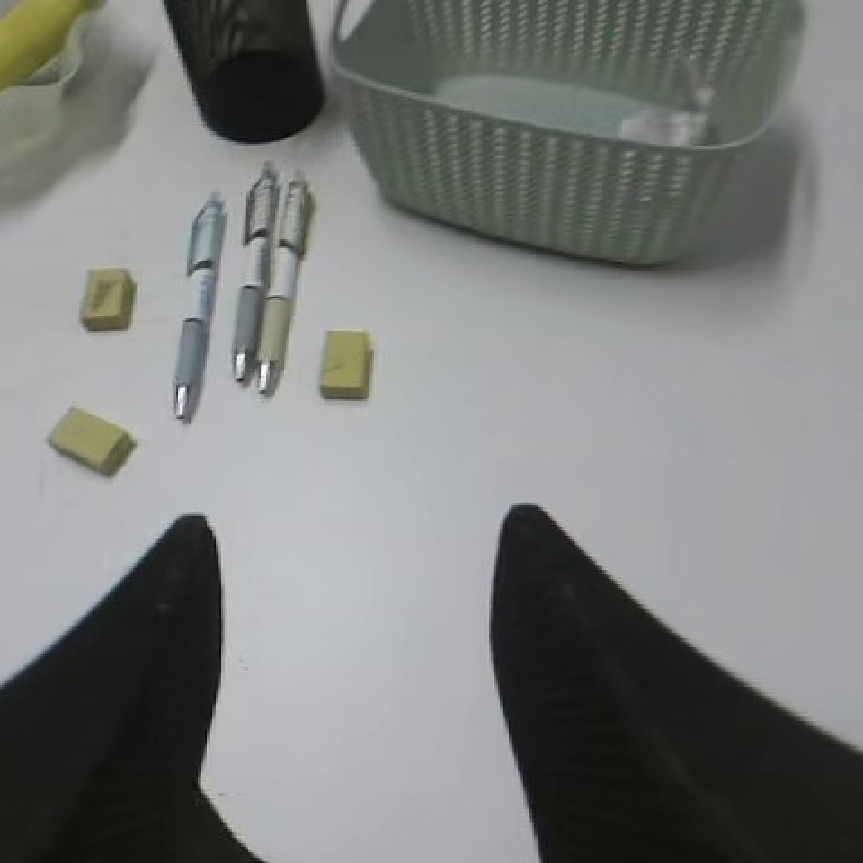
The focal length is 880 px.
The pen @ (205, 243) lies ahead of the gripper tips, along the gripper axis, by 13.8 in.
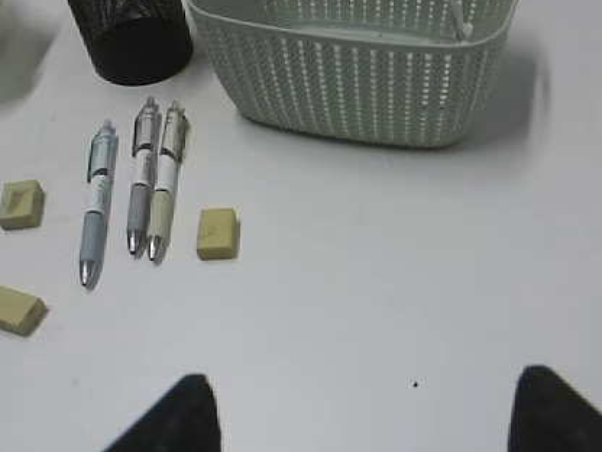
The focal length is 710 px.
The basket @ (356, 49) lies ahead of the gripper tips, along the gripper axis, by 12.7 in.
